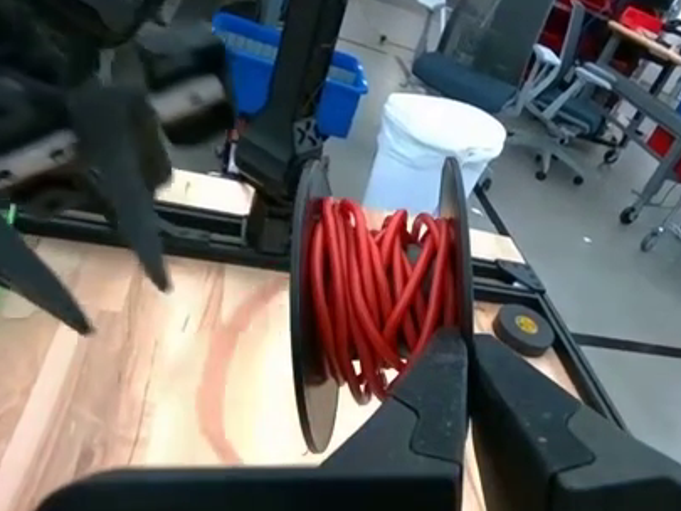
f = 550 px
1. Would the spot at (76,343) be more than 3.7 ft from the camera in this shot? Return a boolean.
False
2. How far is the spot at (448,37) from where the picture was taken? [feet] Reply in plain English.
Its depth is about 9.6 ft.
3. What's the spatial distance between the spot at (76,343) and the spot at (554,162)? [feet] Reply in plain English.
Looks like 12.5 ft.
